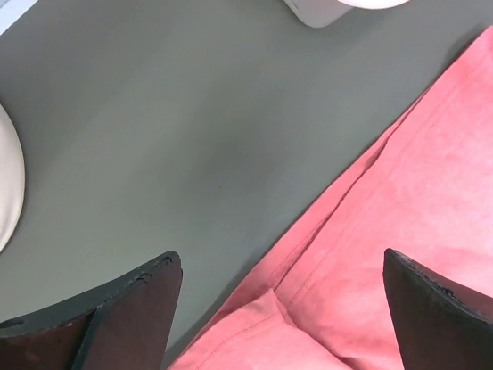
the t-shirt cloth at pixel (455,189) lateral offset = right by 14 cm
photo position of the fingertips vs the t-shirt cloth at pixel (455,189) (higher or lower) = lower
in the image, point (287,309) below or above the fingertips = below
